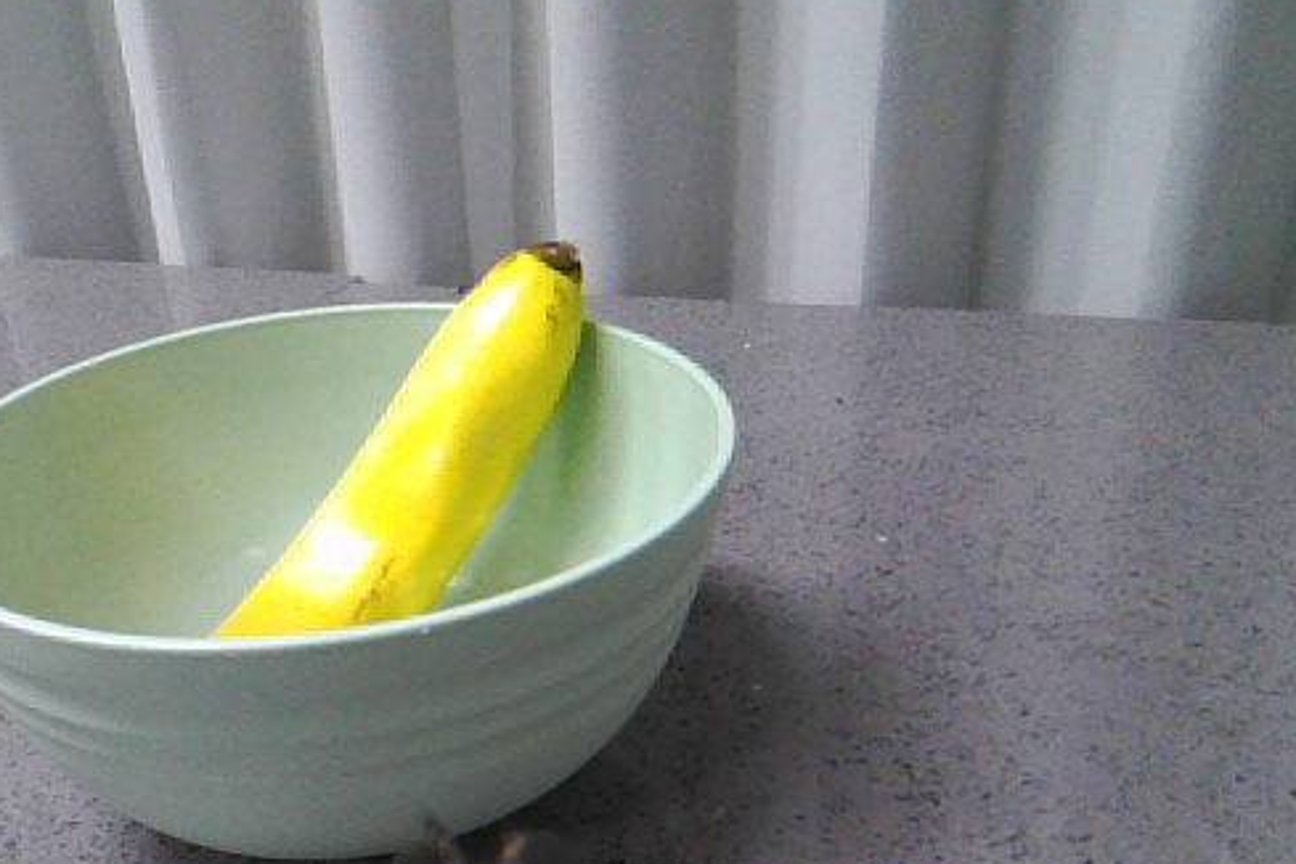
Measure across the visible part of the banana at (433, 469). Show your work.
Real span ~ 4.0 cm
Endpoints: (375, 426), (493, 513)
Span in pixels = sqrt((493 - 375)**2 + (513 - 426)**2) = 147 px
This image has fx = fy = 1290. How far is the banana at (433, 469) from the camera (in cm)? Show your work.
Depth = focal length * real span / span in pixels = 1290 * 4.0 / 147 = 35.1 cm
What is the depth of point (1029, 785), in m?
0.326
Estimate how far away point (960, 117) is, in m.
0.623
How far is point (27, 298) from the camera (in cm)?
78.8
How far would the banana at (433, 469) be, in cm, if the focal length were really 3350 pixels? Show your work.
Depth = focal length * real span / span in pixels = 3350 * 4.0 / 147 = 91.2 cm
